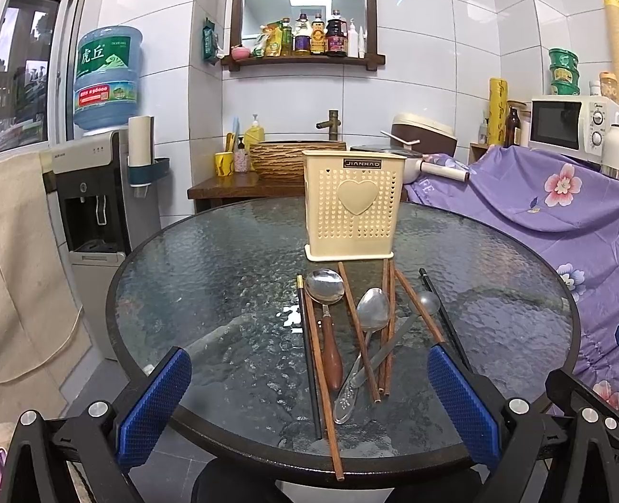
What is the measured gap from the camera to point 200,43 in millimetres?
917

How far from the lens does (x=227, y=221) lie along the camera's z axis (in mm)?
627

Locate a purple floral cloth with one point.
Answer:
(598, 228)

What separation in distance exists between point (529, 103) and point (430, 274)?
1214mm

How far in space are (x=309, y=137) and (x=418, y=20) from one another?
2.921 ft

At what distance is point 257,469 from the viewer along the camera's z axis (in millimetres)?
151

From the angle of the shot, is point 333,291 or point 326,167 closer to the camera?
point 333,291

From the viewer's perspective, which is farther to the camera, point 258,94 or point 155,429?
point 258,94

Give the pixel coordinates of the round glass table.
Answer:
(197, 285)

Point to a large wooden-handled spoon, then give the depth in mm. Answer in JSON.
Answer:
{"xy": [324, 286], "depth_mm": 328}

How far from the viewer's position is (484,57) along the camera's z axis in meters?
1.122

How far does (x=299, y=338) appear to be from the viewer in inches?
10.89

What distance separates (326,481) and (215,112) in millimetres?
1420

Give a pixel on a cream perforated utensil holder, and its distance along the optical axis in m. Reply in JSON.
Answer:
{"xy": [353, 205], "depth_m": 0.402}

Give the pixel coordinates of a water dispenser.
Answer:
[92,190]

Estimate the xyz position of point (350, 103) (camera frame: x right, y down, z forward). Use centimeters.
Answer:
(19.5, -72.1, 128.8)

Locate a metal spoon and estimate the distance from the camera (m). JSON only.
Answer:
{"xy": [373, 308], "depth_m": 0.290}

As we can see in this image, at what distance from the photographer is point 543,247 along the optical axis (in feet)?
2.178

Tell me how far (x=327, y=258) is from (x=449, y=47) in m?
1.467

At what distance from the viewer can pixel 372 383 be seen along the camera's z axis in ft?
0.707

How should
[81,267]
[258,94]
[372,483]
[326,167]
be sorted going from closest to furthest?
[372,483] → [326,167] → [81,267] → [258,94]

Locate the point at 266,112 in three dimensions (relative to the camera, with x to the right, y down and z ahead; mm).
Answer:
(-212, -682, 1314)

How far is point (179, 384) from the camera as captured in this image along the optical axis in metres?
0.095
